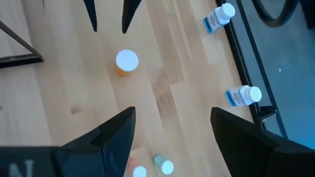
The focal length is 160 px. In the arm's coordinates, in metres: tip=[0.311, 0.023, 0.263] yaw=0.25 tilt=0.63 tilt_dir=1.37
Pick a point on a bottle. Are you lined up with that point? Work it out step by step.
Bottle: at (127, 62)
Where the gripper would land if lowered straight down: (127, 116)
Error right in the image ≈ -0.012 m
Error up in the image ≈ 0.106 m
Image right, in the arm's axes = (cos(yaw), sin(yaw)) = (cos(0.25), sin(0.25)) = (0.969, 0.247)
Image up, in the arm's axes = (-sin(yaw), cos(yaw)) = (-0.247, 0.969)
Move = error right × image right + error up × image up = -0.012 × (0.969, 0.247) + 0.106 × (-0.247, 0.969) = (-0.038, 0.100) m
Target = tip + move = (0.311, 0.023) + (-0.038, 0.100) = (0.273, 0.123) m
Distance to move = √((-0.038)² + 0.100²) = 0.107 m
Lined up (within 0.02 m)? 0.107 ≥ 0.02, so no
